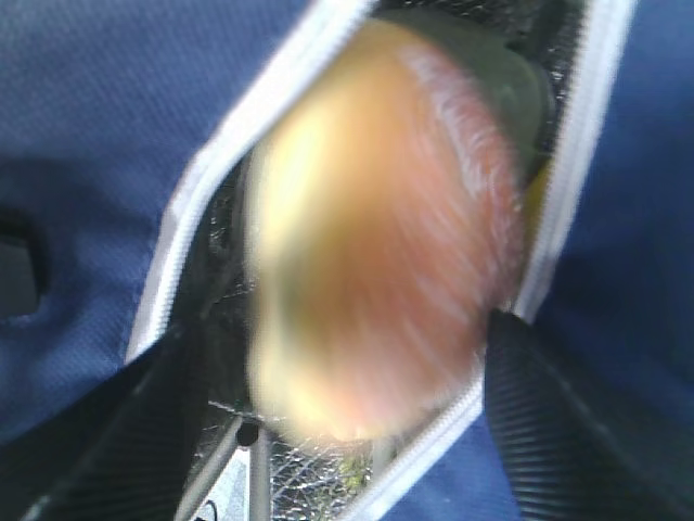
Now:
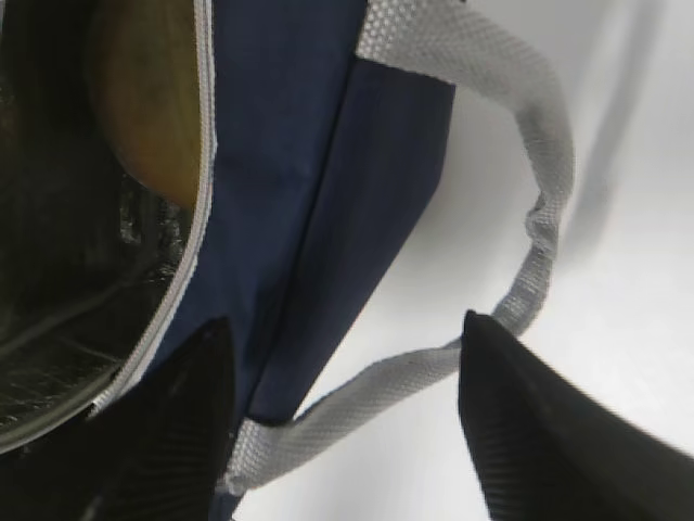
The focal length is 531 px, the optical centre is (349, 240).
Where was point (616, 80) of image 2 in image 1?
out of view
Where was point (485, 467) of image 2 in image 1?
on the gripper
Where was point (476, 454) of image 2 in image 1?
on the gripper
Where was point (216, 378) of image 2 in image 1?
on the gripper
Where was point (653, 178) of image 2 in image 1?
out of view
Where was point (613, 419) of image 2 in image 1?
on the gripper
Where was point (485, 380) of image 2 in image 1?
on the gripper
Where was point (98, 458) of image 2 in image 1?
on the gripper
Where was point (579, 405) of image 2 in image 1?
on the gripper
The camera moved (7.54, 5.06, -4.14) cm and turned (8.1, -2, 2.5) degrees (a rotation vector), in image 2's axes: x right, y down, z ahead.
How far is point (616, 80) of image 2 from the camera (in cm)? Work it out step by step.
Match in image 1: out of view, so can't triangulate
Depth ≈ 22.7 cm
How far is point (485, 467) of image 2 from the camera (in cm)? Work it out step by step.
Match in image 1: it moves with the camera, so can't triangulate
Depth ≈ 10.2 cm
